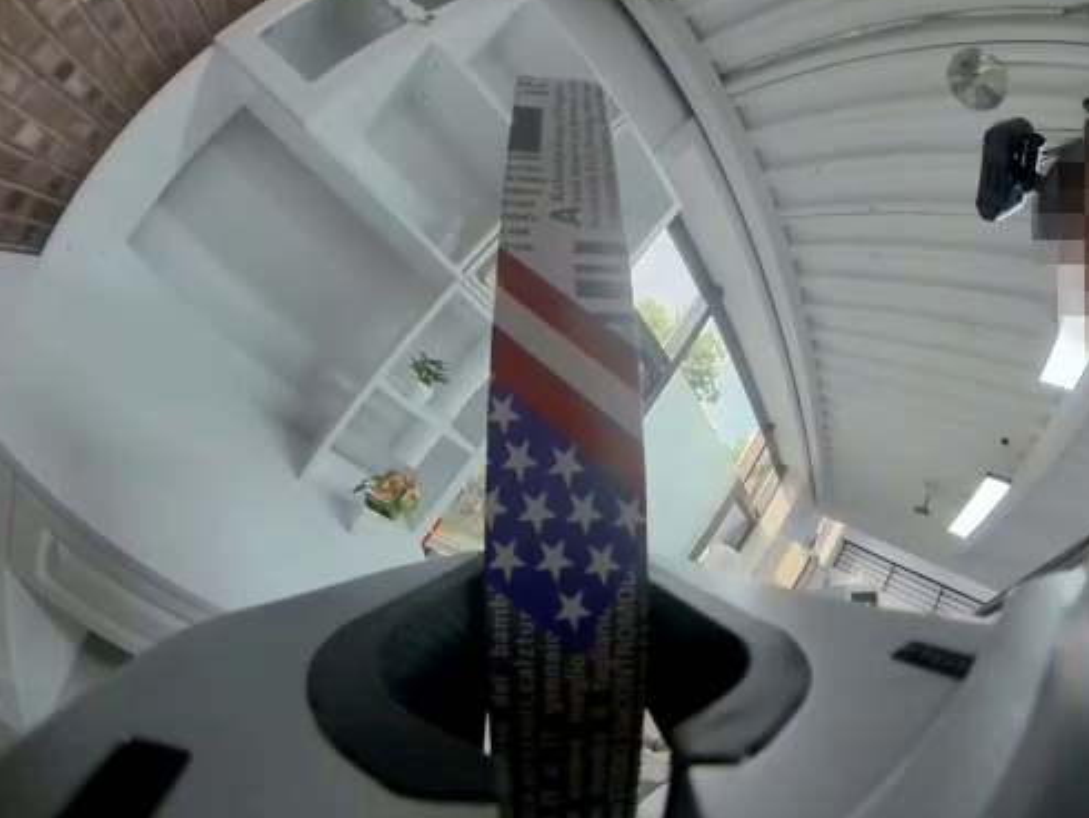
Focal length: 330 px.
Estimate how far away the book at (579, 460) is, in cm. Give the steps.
Physical span ≈ 4.2 cm
Endpoints: (487, 460), (643, 460)
Apparent span = 643 − 487 = 156 px
Depth = focal length × physical span / apparent span = 330 × 4.2 / 156 = 8.9 cm
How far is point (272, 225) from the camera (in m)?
0.63
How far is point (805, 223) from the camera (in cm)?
152.6
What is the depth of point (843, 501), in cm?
359.8
